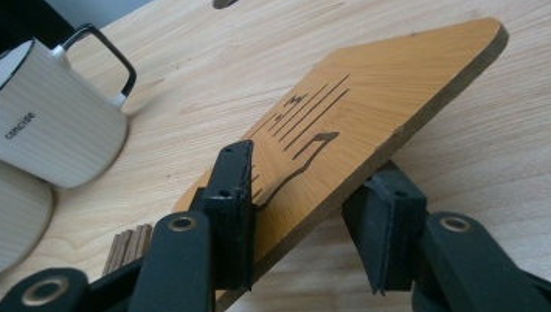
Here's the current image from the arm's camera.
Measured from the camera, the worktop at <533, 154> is 0.139m away.
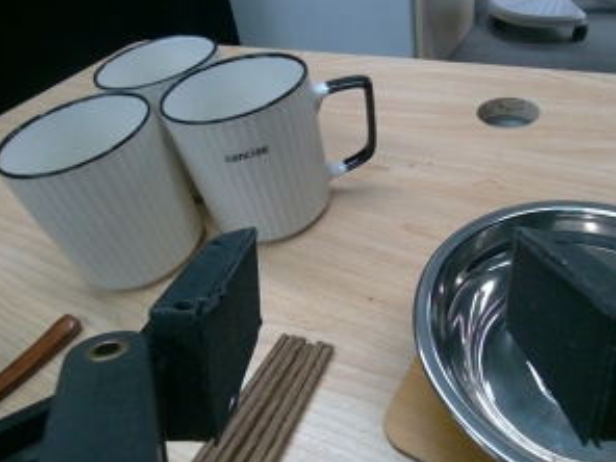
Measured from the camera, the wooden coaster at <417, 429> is 0.192m away.
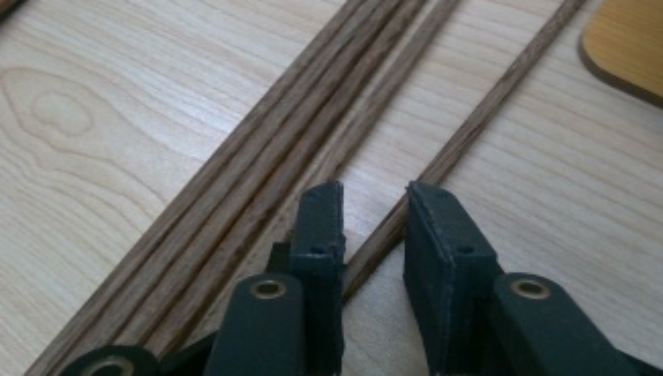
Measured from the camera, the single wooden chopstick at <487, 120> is 0.126m away.
